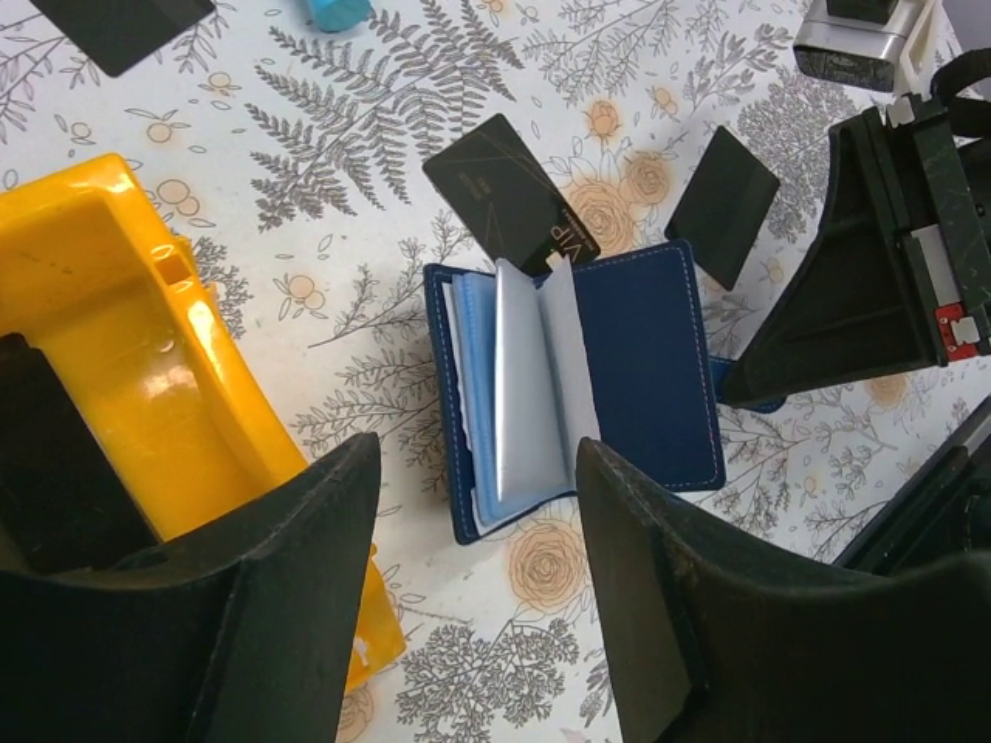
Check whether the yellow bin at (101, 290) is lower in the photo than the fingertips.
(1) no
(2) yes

(1) no

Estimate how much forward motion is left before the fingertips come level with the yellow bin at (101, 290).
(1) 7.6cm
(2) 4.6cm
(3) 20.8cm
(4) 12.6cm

(1) 7.6cm

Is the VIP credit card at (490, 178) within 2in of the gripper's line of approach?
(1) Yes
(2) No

(1) Yes

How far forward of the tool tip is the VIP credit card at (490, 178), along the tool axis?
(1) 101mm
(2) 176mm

(2) 176mm

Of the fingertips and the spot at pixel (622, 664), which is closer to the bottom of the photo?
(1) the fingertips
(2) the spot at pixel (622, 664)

(2) the spot at pixel (622, 664)

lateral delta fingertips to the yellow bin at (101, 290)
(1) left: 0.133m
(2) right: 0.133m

(1) left: 0.133m

